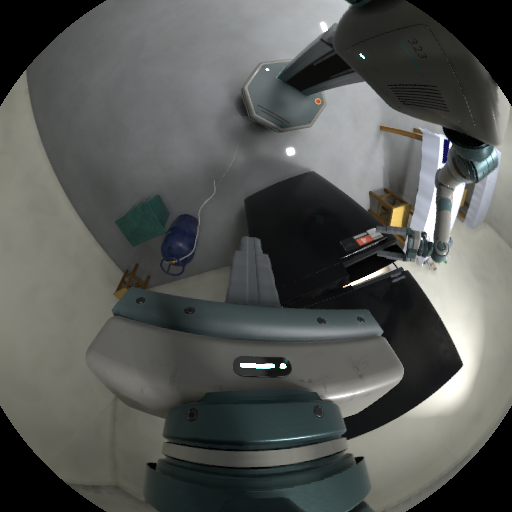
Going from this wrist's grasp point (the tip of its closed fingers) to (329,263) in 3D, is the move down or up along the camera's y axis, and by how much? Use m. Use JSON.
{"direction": "down", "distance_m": 0.041}

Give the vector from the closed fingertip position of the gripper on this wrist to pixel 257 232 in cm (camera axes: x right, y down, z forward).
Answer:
(1.7, -13.0, 86.0)

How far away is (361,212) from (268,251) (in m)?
0.545

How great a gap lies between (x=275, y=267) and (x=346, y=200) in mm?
601

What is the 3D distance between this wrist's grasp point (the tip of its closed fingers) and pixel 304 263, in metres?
0.580

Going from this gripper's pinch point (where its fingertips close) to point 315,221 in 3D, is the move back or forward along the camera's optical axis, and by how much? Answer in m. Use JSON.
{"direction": "forward", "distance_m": 0.693}

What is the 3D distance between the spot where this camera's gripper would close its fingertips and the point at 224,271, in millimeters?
1876

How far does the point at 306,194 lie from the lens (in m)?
1.132

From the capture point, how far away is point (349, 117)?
1096mm

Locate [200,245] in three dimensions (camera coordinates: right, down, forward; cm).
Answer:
(-59.4, -11.2, 184.9)

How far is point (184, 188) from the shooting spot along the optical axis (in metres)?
1.423

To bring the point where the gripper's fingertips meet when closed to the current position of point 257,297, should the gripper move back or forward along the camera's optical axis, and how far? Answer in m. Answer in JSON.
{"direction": "back", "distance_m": 0.105}

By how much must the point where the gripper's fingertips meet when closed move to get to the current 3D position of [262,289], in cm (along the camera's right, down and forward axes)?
(1.2, 3.2, -9.8)

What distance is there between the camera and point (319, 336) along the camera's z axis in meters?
0.065

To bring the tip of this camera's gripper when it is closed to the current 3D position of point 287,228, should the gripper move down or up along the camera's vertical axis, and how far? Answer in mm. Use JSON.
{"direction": "up", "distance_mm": 140}

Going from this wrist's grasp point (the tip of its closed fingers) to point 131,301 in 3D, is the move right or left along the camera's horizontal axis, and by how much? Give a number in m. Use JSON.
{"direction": "left", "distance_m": 0.048}

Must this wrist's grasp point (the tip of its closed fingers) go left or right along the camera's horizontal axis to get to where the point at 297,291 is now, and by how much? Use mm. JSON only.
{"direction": "right", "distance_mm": 168}

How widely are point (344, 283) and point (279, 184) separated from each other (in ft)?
3.490

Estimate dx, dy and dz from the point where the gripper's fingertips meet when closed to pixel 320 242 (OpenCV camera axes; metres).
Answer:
(0.305, -0.051, 0.577)

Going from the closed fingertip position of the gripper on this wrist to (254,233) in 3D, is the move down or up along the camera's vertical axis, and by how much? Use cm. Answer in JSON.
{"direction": "up", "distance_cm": 12.5}
